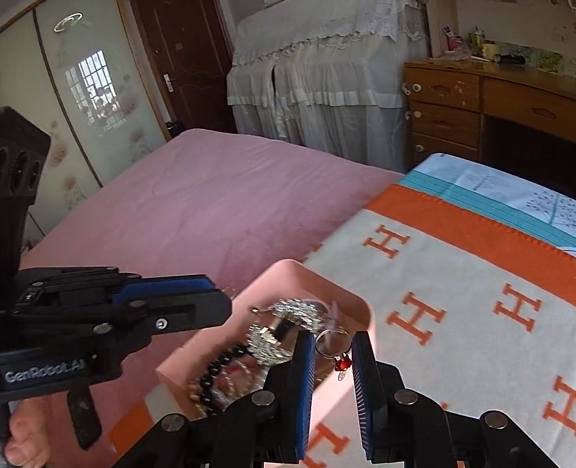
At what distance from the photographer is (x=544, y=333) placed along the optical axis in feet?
0.603

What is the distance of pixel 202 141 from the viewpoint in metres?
1.470

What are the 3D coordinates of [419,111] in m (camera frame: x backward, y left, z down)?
(-1.114, -0.547, -0.549)

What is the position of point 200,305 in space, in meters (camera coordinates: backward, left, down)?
(-0.138, 0.043, 0.034)

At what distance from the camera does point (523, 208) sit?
31.5 cm

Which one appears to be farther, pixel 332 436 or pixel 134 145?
pixel 134 145

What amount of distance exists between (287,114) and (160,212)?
108.6cm

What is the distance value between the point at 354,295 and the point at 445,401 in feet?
0.391

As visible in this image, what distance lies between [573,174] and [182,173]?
5.012 feet

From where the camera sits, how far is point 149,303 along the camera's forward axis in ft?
0.394

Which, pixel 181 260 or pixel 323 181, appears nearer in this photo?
pixel 181 260

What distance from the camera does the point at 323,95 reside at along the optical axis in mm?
1396

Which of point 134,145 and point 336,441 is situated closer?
point 336,441

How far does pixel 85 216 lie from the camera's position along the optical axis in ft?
4.433

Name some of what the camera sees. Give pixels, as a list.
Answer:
- red stone [342,363]

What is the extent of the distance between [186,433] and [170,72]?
3391 millimetres

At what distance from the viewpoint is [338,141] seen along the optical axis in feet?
4.989

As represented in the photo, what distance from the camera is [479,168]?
0.415 m
